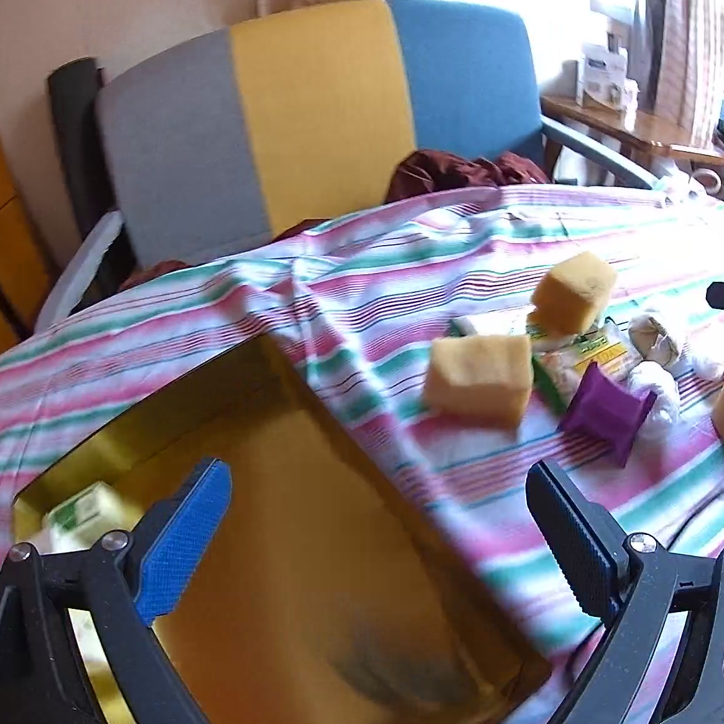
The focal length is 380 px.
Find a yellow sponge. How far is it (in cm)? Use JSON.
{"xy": [478, 377], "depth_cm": 22.3}
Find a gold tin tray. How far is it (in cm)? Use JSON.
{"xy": [326, 604], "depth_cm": 18.7}
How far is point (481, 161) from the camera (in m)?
0.635
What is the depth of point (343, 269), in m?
0.387
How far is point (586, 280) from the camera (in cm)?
27.2
